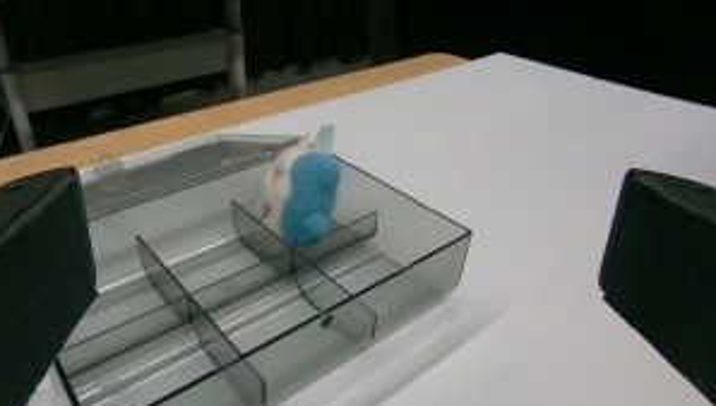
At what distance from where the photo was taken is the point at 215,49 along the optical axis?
6.220 feet

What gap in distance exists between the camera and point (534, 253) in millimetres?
321

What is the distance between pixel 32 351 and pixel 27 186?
0.079ft

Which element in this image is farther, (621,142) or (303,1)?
(303,1)

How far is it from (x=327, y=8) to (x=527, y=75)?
2166mm

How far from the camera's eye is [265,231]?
0.282m

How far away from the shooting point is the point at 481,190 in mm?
385

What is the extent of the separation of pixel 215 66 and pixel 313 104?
152.2 cm

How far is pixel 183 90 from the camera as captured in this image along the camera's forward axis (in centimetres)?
234.0

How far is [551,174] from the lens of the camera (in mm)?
413

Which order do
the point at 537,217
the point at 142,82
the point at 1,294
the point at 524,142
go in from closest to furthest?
1. the point at 1,294
2. the point at 537,217
3. the point at 524,142
4. the point at 142,82

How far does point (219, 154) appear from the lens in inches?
15.84

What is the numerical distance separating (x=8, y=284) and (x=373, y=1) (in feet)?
5.489

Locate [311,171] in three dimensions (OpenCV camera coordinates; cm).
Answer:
(-2.6, -1.7, 28.1)

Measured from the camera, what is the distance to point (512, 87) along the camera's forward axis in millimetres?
586

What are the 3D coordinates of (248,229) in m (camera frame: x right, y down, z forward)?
(-0.063, 0.015, 0.295)

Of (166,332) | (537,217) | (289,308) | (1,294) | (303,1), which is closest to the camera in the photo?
(1,294)

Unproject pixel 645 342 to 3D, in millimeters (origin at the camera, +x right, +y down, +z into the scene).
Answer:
(137, 67, 262)

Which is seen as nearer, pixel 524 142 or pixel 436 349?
pixel 436 349

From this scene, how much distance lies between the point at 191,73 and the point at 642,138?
1.707 meters

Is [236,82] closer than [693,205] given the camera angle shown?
No

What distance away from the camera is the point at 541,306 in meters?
0.280

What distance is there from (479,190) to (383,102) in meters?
0.183
